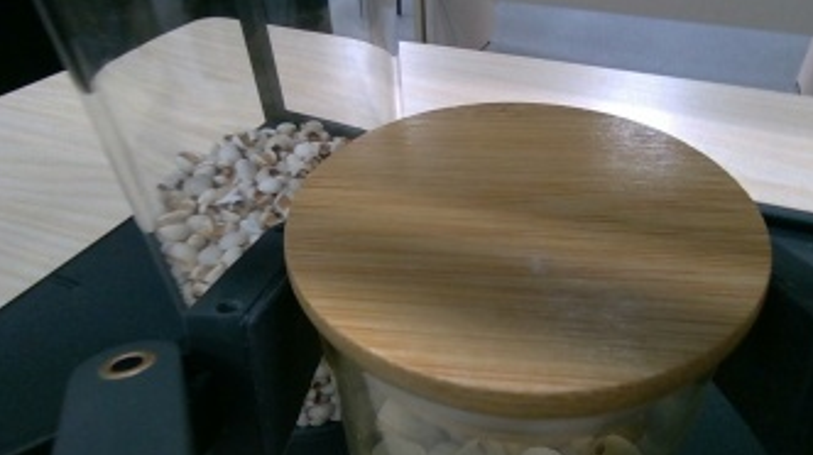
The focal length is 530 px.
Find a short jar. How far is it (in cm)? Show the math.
Position in the image: (527, 248)
Opposite edges: (302, 303), (760, 303)
Apparent size = 760 - 302 = 458 px
Actual size ~ 5.9 cm
Depth = focal length * actual size / apparent size = 530 * 5.9 / 458 = 6.8 cm
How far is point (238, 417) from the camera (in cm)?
7.2
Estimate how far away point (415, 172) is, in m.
0.091
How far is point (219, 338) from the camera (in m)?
0.069
